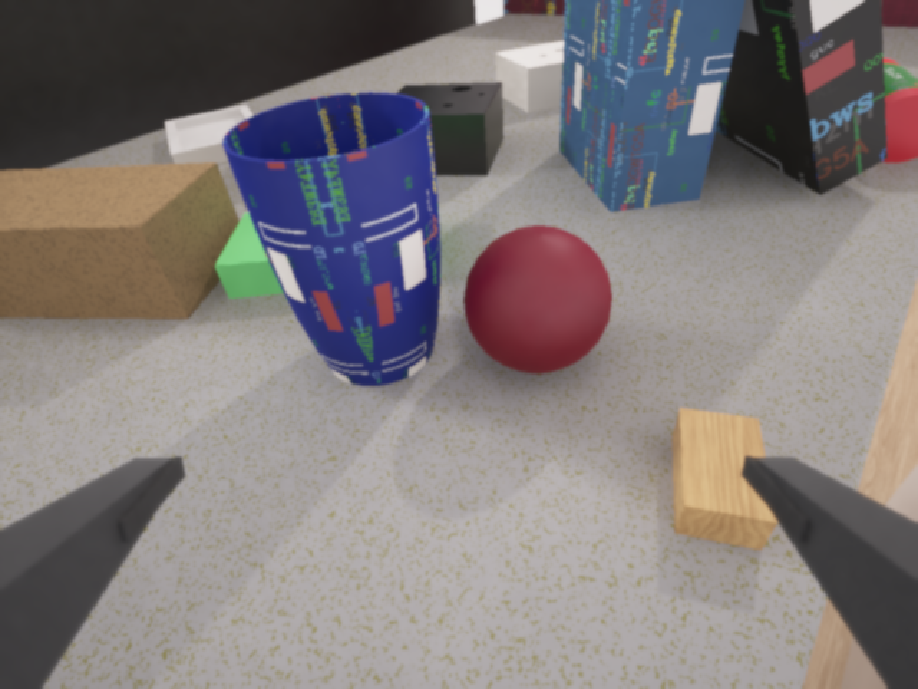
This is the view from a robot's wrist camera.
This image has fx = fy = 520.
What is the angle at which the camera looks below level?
40°

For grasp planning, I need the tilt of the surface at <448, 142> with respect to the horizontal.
90°

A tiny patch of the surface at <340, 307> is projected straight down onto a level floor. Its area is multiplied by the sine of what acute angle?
4°

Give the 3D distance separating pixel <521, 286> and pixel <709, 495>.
3.9 inches

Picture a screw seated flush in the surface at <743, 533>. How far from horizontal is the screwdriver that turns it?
0°

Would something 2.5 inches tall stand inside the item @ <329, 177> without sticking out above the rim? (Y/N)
Y

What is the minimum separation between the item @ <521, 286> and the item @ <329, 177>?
0.5 inches

